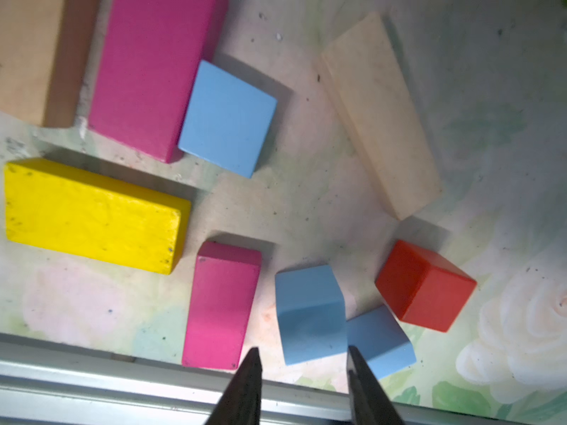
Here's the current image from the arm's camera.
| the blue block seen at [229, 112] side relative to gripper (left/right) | Left |
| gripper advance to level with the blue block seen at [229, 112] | 31 millimetres |
